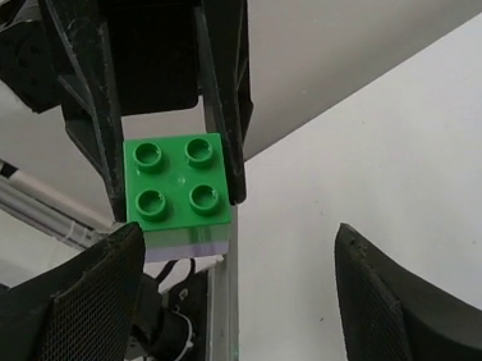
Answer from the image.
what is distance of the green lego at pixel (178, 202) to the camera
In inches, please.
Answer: Roughly 6.1 inches
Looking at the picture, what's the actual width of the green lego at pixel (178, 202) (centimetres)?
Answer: Roughly 3.1 centimetres
